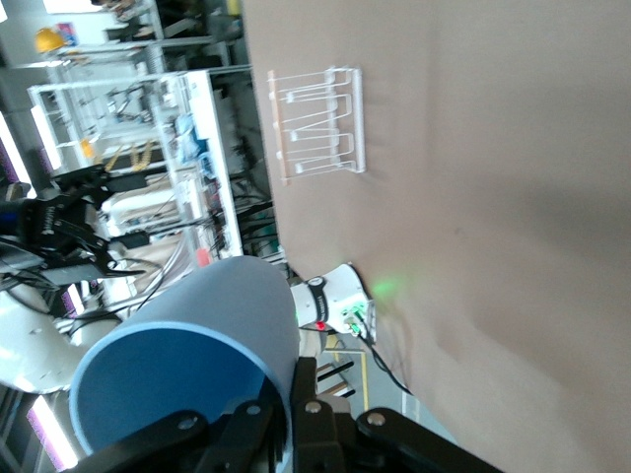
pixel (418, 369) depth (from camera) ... 0.947 m
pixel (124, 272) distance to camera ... 0.439 m
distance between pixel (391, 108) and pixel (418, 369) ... 0.622 m
